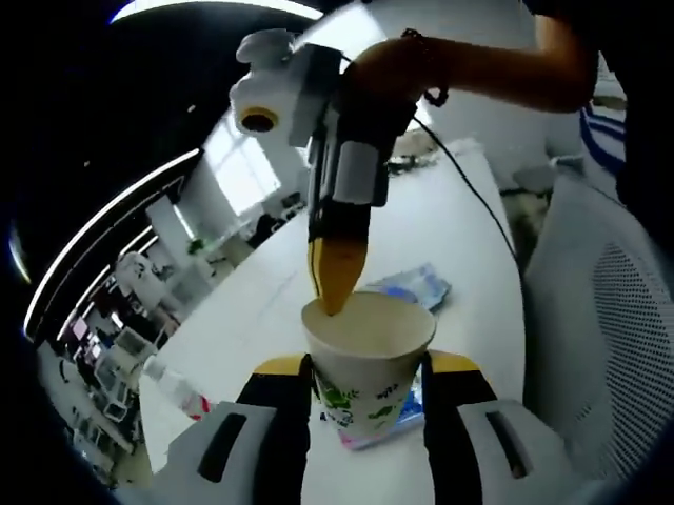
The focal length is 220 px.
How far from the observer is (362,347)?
9.0 cm

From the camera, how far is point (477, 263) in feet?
1.148

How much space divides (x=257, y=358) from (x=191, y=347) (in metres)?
0.397

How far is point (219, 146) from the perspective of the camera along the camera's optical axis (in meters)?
3.193

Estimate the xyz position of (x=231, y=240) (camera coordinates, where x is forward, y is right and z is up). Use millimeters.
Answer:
(3047, -1989, 295)

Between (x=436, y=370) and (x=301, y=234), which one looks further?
(x=301, y=234)

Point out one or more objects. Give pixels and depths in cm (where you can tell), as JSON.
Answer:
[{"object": "white paper cup", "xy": [369, 363], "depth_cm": 8.3}, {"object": "white mesh chair", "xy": [612, 347]}, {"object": "table", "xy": [442, 221], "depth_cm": 52.5}]

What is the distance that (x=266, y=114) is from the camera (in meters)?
0.112

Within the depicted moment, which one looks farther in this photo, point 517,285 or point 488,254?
point 488,254

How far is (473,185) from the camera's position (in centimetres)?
62.7

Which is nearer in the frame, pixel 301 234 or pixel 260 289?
pixel 260 289

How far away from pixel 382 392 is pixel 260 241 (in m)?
2.830

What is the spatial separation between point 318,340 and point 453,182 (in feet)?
2.572

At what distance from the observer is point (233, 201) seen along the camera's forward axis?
3897 mm

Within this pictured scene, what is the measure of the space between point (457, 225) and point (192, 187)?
609.4 cm

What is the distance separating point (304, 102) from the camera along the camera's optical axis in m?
0.107

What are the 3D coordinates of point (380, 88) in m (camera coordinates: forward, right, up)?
(0.118, 0.014, 0.115)

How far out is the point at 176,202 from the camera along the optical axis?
14.759 ft
